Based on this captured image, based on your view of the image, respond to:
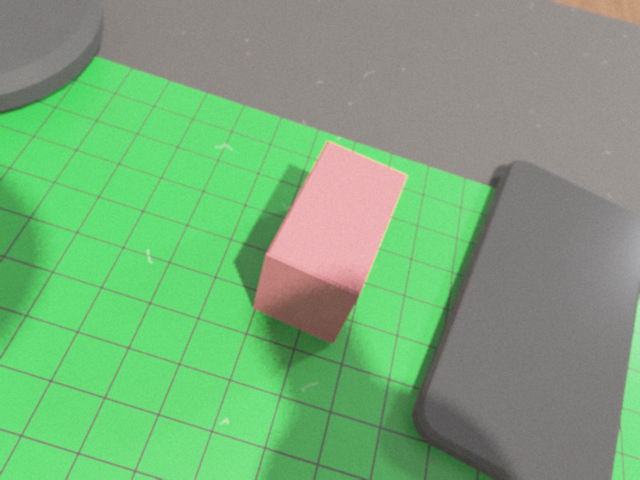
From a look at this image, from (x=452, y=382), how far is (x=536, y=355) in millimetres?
36

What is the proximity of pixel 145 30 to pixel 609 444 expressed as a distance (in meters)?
0.26

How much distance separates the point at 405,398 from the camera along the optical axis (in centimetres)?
20.3

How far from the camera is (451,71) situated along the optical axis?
0.31 metres

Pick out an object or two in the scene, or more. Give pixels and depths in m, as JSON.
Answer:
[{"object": "block", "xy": [328, 242], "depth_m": 0.185}]

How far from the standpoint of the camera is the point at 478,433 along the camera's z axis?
0.632 ft

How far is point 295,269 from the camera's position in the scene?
0.18 meters

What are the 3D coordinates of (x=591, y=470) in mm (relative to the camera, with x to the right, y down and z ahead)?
(90, 76, 194)

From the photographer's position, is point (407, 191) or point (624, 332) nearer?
point (624, 332)

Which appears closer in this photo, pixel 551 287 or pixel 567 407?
pixel 567 407

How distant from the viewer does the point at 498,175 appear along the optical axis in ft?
0.90

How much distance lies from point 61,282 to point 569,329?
0.18 meters

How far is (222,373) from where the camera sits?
0.20 m

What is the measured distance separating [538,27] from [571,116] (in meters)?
0.07

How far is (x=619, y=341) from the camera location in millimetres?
224

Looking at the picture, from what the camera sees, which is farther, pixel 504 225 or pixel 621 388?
pixel 504 225

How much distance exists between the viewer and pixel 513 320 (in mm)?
219

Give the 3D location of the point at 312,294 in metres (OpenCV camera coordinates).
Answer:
(-0.002, 0.017, 0.187)
